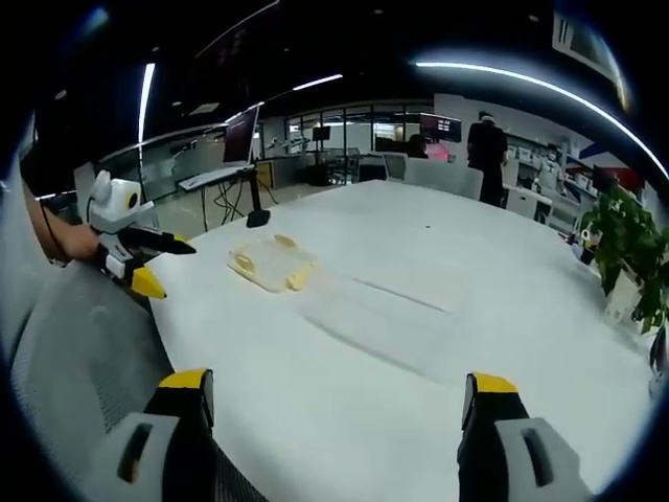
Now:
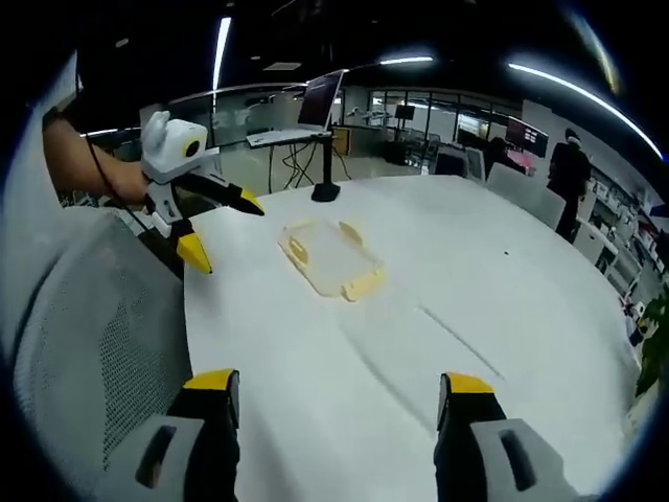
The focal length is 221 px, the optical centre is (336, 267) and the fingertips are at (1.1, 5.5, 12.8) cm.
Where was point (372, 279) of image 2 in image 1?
[309, 269]
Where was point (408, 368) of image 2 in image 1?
[359, 325]
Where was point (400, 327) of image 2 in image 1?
[344, 298]
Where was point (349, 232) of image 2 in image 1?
[284, 241]
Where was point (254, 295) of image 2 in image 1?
[214, 305]
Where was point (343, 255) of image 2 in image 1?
[283, 259]
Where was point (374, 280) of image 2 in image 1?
[312, 270]
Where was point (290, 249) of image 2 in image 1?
[237, 265]
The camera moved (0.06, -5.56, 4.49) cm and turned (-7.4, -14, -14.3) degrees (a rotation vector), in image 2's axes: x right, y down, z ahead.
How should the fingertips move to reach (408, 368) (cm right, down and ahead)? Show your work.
In image 1: (359, 325)
Lens distortion: too large to triangulate
Estimated depth: about 20.3 cm
Right of the camera: about 7.5 cm
Down from the camera: about 10.5 cm
Offset = (right, down, depth) - fingertips = (7.5, 10.5, 20.3) - (1.1, 5.5, 12.8) = (6.4, 5.0, 7.5) cm
Would closing now pinch that exact spot? no
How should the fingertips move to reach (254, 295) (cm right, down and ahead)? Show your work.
In image 1: (214, 305)
Lens distortion: large, but it mostly cancels out here
Corrected for the turn = (214, 305) rotated by (7.4, 14, 14.3) degrees = (276, 252)
Parallax in y = 252 - 295 = -43 px
Pixels from centre = 252 - 267 = -15 px
Depth = (focal length * move down - pixels from centre * move ahead) / parallax = (221 * (-5.56) - (-15) * 4.49) / (-43) = (-1228.76 - (-67.35)) / (-43) = -1161.41 / (-43) = 27.0 cm
Right of the camera: about -10.6 cm
Down from the camera: about 3.6 cm
Offset = (right, down, depth) - fingertips = (-10.6, 3.6, 27.0) - (1.1, 5.5, 12.8) = (-11.7, -1.9, 14.2) cm
Would closing now pinch that exact spot? no
